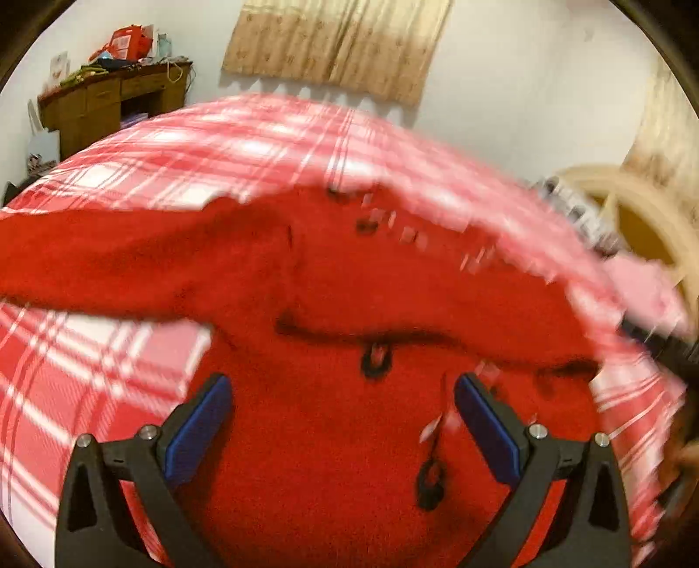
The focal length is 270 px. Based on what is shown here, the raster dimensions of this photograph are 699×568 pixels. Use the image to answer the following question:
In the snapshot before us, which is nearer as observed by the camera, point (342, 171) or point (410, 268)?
point (410, 268)

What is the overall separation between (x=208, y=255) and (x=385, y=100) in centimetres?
202.0

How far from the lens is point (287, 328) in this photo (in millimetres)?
145

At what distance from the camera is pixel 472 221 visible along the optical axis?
36.7 centimetres

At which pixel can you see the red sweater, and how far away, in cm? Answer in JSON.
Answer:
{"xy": [341, 306], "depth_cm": 16.8}

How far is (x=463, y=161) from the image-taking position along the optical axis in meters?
0.839

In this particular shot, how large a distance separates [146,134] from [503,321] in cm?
57.1

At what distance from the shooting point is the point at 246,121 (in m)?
0.446

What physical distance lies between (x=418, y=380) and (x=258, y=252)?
13.6 cm

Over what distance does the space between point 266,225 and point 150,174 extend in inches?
7.31

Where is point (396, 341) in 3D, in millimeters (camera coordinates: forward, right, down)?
(159, 33, 26)

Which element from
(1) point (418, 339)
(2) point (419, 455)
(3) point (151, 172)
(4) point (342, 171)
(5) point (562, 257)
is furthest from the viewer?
(5) point (562, 257)

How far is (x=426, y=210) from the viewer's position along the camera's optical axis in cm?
33.0

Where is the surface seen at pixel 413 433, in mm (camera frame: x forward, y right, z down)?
(120, 37, 69)

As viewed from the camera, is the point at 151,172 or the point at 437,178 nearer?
the point at 151,172

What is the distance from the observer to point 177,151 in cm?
27.6

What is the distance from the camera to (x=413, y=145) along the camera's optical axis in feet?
2.284

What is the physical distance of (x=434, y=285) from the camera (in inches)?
7.89
